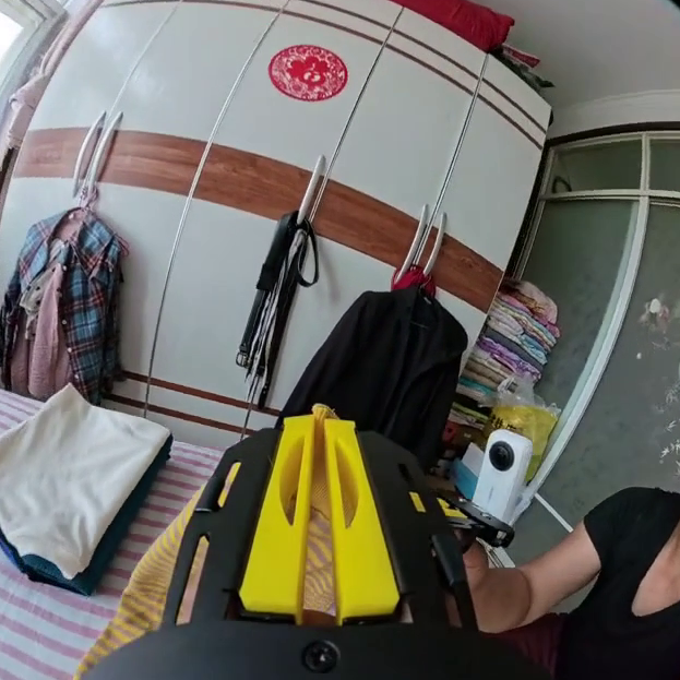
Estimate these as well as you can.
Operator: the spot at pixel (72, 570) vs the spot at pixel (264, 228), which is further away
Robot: The spot at pixel (264, 228).
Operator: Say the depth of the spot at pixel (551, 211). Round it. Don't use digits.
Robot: Two hundred nineteen centimetres.
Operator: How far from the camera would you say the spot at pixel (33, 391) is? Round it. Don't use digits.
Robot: Eighty-four centimetres.
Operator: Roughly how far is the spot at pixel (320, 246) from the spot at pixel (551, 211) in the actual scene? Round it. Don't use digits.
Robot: Two hundred seventeen centimetres.
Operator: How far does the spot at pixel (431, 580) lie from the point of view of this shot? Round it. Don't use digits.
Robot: Five centimetres.
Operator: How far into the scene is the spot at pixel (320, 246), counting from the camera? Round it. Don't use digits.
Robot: One hundred thirty-one centimetres.
